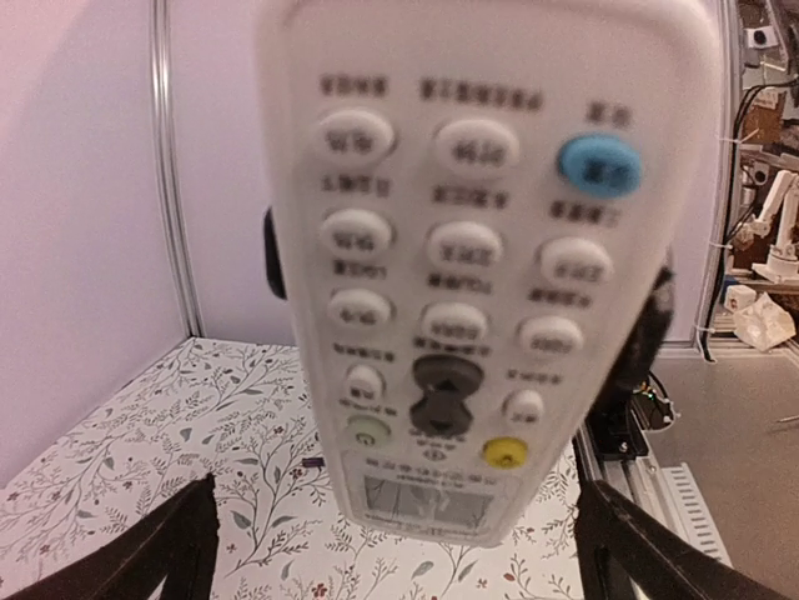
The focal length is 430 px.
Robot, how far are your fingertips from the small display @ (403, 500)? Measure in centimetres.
0.4
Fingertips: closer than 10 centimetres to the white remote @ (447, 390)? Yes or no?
Yes.
